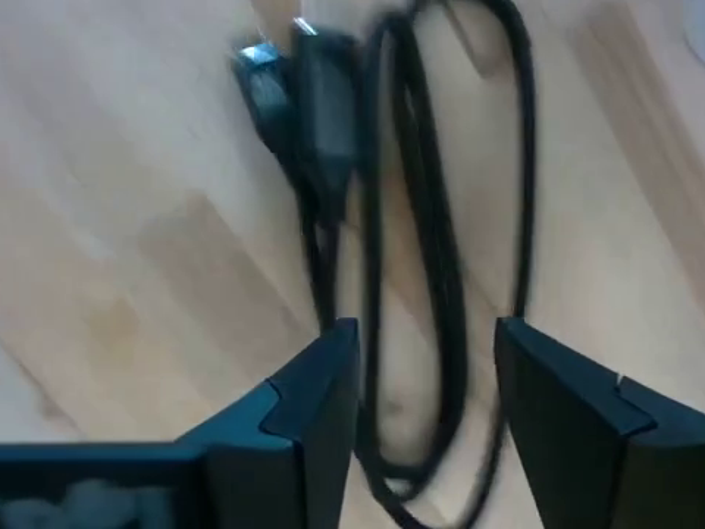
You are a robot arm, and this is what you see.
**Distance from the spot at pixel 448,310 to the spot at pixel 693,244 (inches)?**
about 3.1 in

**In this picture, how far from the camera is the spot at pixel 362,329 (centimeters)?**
about 15.5 cm

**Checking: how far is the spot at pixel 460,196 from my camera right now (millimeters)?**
about 142 mm

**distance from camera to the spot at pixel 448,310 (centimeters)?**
about 15.0 cm

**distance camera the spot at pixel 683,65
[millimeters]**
about 126 mm

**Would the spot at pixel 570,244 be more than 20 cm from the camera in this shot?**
no

